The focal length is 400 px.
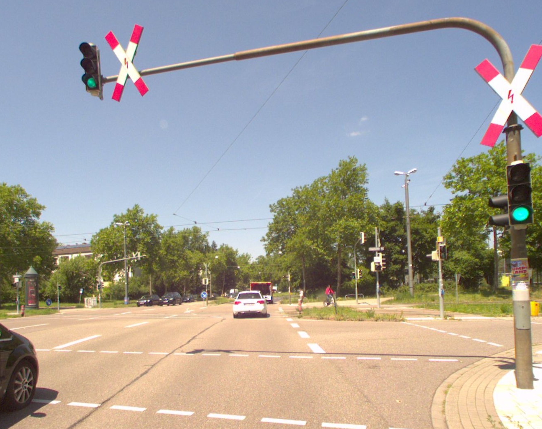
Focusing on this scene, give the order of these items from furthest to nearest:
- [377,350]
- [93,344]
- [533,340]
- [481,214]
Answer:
[481,214] > [93,344] > [533,340] > [377,350]

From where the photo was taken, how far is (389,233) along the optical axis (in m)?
46.4

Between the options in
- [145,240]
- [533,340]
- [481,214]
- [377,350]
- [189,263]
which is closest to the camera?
[377,350]

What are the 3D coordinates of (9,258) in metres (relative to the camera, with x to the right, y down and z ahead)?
(-31.80, 5.16, 45.95)

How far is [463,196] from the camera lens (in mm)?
40109

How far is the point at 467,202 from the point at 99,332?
31.8 meters

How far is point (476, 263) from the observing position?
43.8 metres

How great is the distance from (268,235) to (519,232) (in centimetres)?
2694

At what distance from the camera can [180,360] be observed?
805 centimetres

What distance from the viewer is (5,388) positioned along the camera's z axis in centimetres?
436

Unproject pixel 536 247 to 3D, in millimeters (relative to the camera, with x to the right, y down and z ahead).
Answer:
(27379, 3596, 43504)

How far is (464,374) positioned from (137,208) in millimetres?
56762

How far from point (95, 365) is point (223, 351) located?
290cm

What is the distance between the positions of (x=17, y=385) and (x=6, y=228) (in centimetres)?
5073

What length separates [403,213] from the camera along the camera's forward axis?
46775mm

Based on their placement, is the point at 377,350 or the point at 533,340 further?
the point at 533,340

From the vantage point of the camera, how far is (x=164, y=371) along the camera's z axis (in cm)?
693

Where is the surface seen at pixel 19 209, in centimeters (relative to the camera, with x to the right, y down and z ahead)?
(-3140, -67, 4830)

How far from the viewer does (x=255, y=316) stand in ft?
69.4

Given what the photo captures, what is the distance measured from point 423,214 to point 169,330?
41510 mm

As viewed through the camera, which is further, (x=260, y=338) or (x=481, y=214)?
(x=481, y=214)

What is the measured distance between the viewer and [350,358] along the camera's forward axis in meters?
7.86

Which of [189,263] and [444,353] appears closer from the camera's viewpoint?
[444,353]
